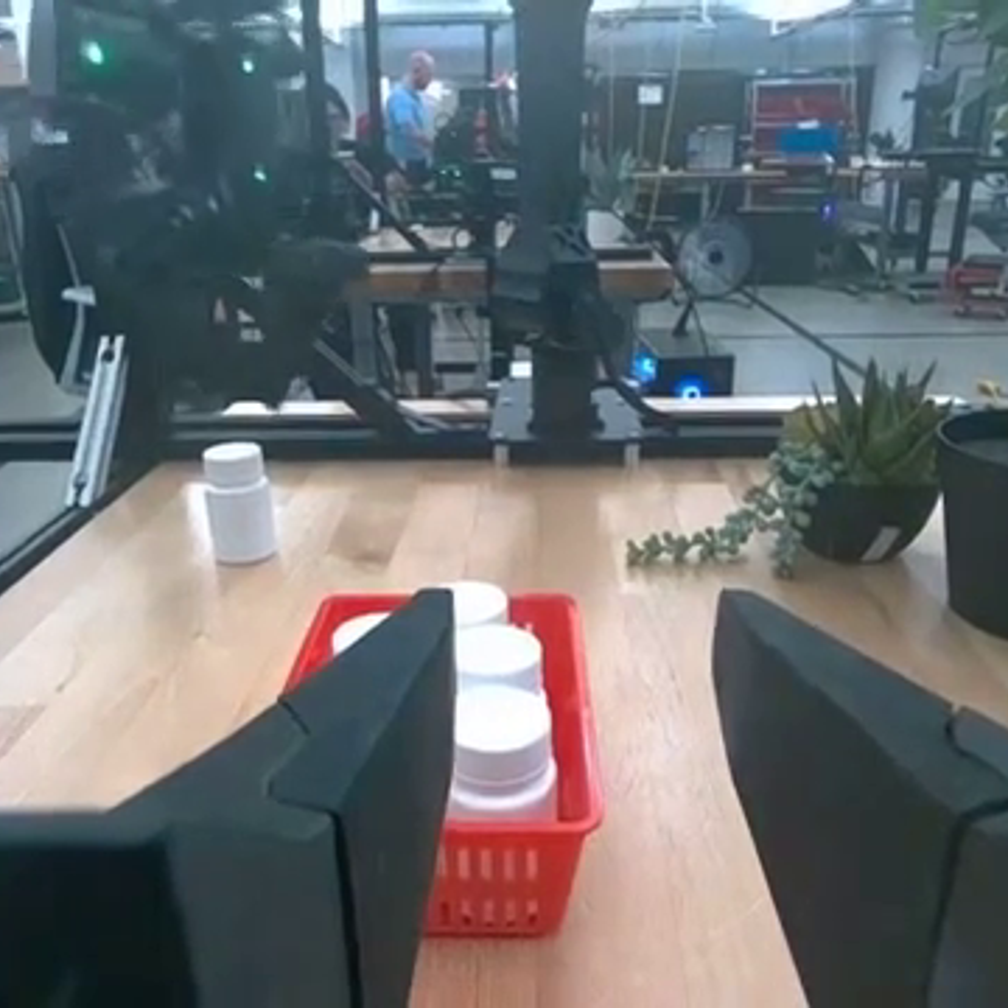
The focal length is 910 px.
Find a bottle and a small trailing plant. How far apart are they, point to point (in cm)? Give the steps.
Bottle: at (236, 488), depth: about 55.9 cm
Small trailing plant: at (858, 438), depth: about 53.3 cm
Difference in the image plane: about 37.4 cm
Depth difference = 55.9 - 53.3 = 2.6 cm
Total distance = sqrt(difference in the image plane^2 + depth difference^2) = sqrt(37.4^2 + 2.6^2) = 37.5 cm
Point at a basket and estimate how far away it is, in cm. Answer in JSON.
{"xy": [505, 880], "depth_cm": 28.4}
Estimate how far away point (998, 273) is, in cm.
433.6
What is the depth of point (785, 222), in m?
4.187
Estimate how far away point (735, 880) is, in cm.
32.0
